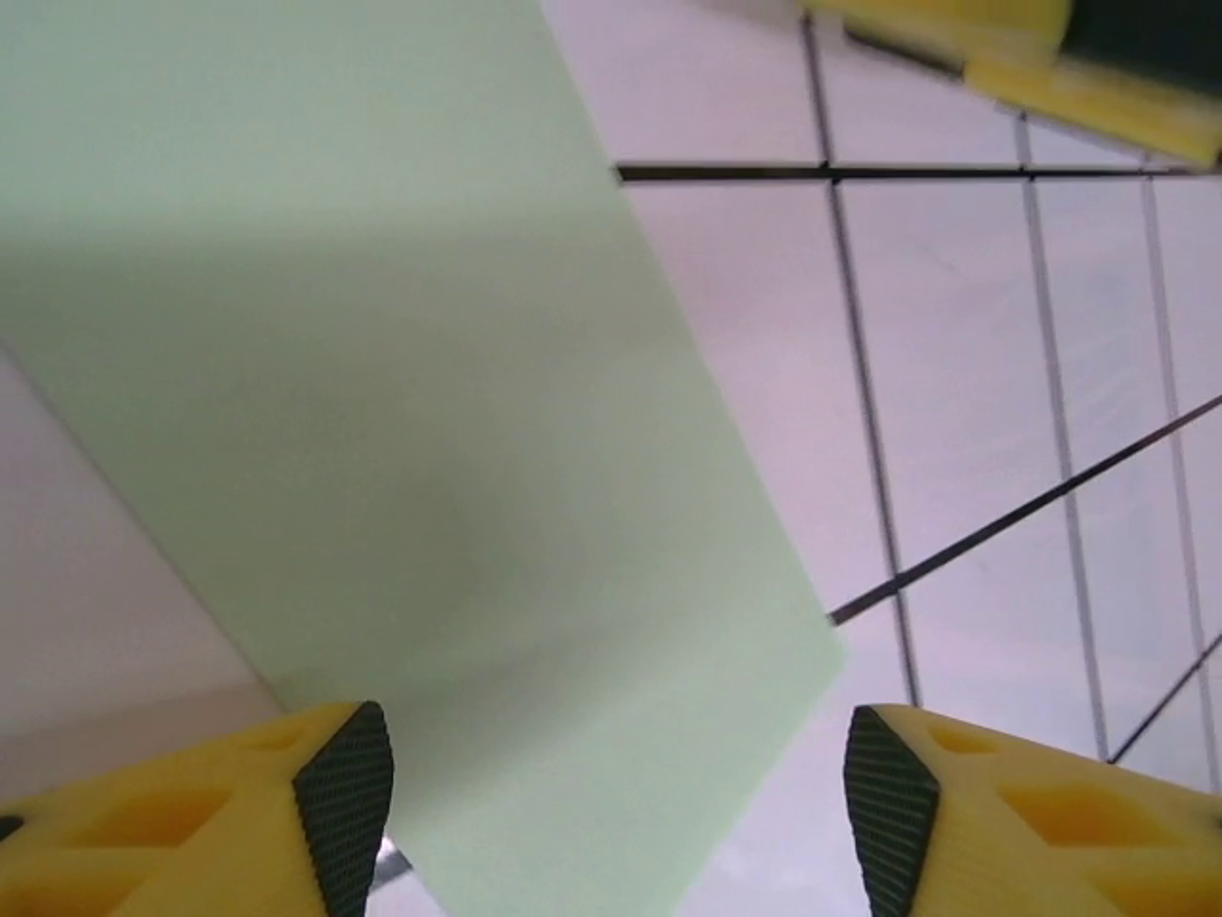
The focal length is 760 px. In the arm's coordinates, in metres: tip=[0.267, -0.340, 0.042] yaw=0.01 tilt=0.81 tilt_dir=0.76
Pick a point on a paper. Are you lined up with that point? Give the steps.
Paper: at (422, 423)
Going straight down, the gripper lands at: (486, 686)
Gap right in the picture ≈ -0.012 m
Gap up in the picture ≈ 0.041 m
Picture right, in the arm's axes = (cos(yaw), sin(yaw)) = (cos(0.01), sin(0.01)) = (1.000, 0.010)
Picture up, in the arm's axes = (-sin(yaw), cos(yaw)) = (-0.010, 1.000)
Move = gap right × picture right + gap up × picture up = -0.012 × (1.000, 0.010) + 0.041 × (-0.010, 1.000) = (-0.012, 0.041) m
Goal = tip + move = (0.267, -0.340) + (-0.012, 0.041) = (0.255, -0.299) m
Length of the move = √((-0.012)² + 0.041²) = 0.043 m
Lined up (within 0.02 m)? 0.043 ≥ 0.02, so no
